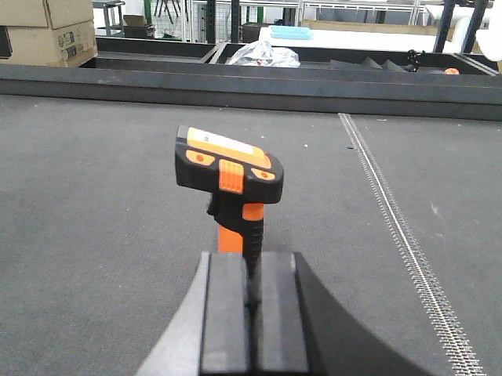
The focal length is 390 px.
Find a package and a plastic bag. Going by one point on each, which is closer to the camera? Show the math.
Package: pixel (42, 31), depth: about 94.2 cm
Plastic bag: pixel (256, 54), depth: about 164.7 cm
Comparison: 94.2 < 164.7
Answer: package
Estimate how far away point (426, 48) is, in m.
2.04
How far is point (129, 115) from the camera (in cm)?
89.5
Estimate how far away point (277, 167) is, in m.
0.35
